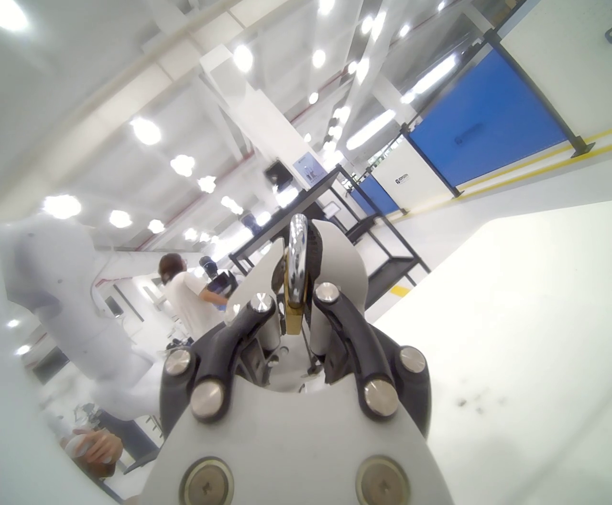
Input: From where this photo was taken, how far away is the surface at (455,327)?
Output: Around 386 millimetres.
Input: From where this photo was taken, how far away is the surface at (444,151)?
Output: Around 2453 millimetres.
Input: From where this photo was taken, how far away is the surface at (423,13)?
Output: Around 4387 millimetres.
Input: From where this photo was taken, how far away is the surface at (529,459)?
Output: Around 175 millimetres.
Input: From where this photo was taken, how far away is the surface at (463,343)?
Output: Around 346 millimetres.
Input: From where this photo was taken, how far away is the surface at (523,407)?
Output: Around 216 millimetres.
